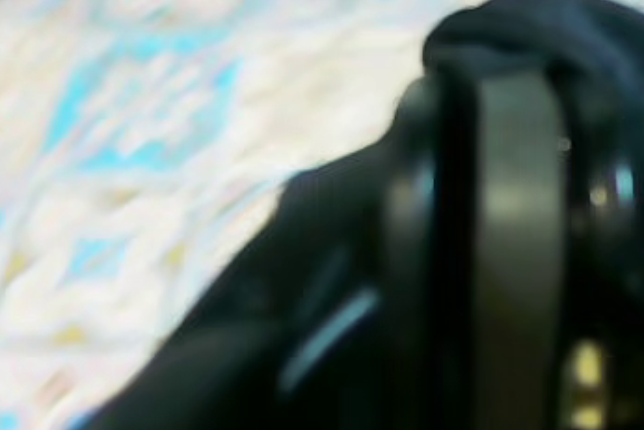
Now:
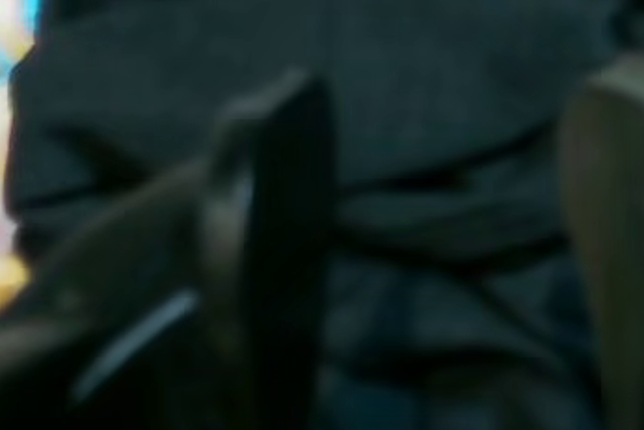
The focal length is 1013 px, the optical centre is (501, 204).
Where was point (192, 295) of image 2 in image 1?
on the gripper
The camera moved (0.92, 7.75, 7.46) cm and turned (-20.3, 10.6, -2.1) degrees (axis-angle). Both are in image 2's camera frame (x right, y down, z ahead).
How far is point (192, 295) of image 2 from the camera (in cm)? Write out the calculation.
In image 1: it moves with the camera, so can't triangulate
Depth by eye ≈ 8.5 cm
